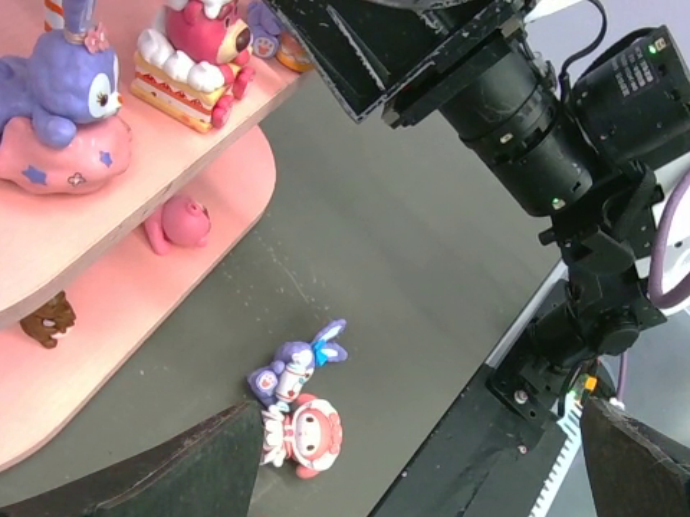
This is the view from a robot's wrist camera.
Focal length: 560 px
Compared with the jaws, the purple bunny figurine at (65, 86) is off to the left.
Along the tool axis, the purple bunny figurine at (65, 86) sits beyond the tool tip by 102 millimetres.
